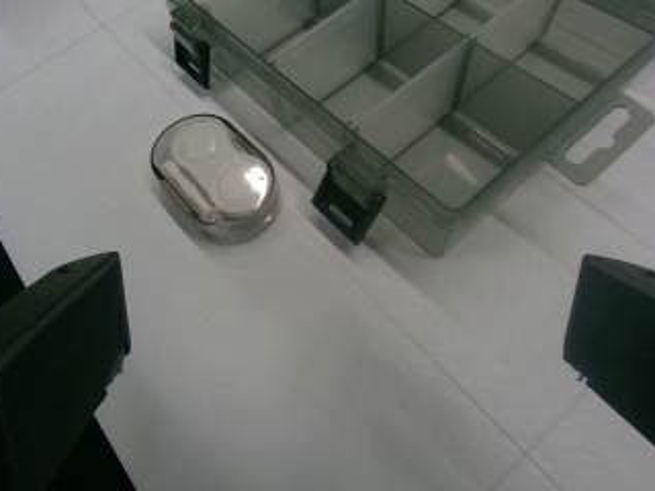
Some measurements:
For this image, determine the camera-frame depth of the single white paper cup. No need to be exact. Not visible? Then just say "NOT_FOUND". NOT_FOUND
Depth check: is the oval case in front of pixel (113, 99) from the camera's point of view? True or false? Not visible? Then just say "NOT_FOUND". True
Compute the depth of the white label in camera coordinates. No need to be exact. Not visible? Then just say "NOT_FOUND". NOT_FOUND
